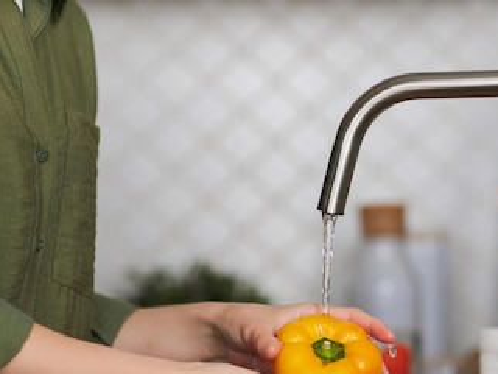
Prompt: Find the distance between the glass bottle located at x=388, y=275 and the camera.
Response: Around 2.33 meters.

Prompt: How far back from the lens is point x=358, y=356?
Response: The depth is 1.57 meters.

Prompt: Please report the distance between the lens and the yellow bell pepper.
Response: Estimated at 1.55 meters.

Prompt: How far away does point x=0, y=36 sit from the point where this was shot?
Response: Point x=0, y=36 sits about 1.60 meters away.

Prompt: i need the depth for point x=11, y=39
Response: 1.61 meters from the camera.

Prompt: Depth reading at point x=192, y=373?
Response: 1.44 meters or so.

